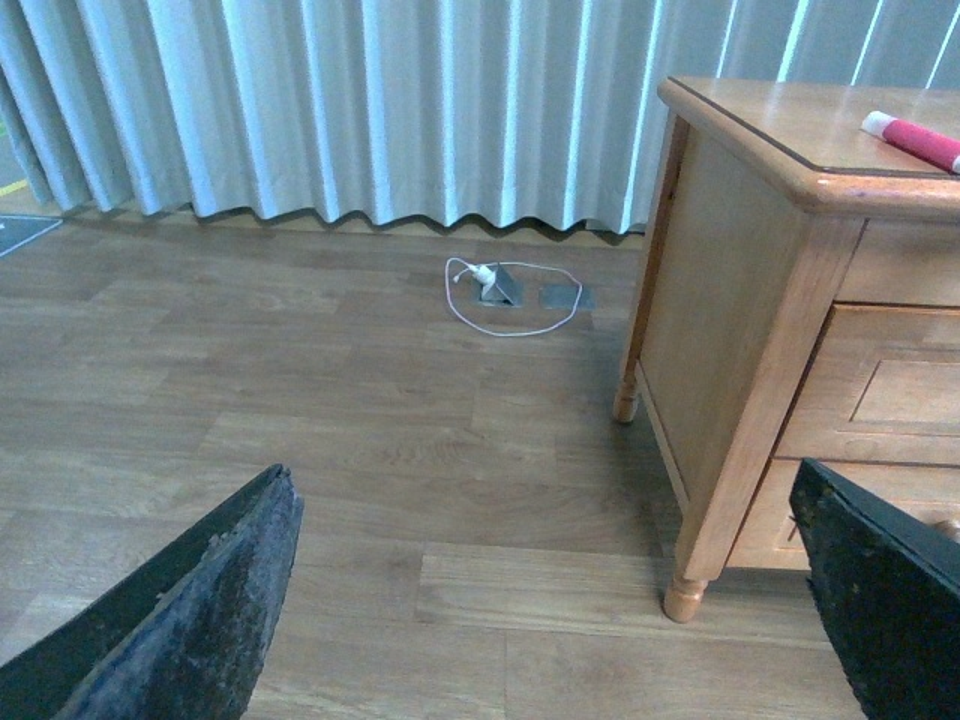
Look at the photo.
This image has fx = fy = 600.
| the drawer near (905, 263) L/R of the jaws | Right |
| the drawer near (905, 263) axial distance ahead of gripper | 31cm |
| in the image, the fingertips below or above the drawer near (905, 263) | Below |
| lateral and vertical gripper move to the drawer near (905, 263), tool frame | 29cm right / 8cm down |
